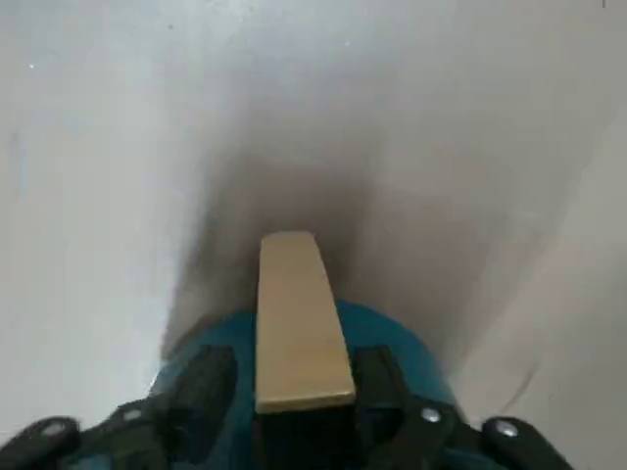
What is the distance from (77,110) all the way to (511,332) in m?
0.34

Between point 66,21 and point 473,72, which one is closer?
point 66,21

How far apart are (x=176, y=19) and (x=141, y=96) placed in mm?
44

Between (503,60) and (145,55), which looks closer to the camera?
(145,55)

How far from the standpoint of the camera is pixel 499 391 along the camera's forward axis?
34.1cm

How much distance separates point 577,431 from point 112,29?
0.51m

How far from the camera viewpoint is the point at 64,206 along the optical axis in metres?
0.22

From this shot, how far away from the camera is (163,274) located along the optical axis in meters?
0.25

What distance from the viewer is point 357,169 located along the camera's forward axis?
23.7 cm

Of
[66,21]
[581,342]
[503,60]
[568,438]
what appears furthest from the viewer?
[568,438]

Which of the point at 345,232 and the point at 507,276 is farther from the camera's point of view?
the point at 507,276

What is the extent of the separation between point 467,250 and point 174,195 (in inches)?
7.98

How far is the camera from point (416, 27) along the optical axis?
0.680 feet

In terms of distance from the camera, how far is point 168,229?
9.33 inches

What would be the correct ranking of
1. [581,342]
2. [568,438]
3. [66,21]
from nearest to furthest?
[66,21], [581,342], [568,438]

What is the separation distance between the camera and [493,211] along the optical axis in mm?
262

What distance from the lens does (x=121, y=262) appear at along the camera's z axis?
0.795ft

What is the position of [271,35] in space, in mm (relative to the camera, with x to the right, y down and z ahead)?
(-24, -108, 200)

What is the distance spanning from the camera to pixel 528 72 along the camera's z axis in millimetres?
225

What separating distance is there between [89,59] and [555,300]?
0.36 m

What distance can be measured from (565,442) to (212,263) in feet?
1.32

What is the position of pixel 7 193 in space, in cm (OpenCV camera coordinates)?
(-17.7, -2.6, 21.5)

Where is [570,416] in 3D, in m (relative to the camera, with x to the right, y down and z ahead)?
(0.250, 0.175, 0.370)
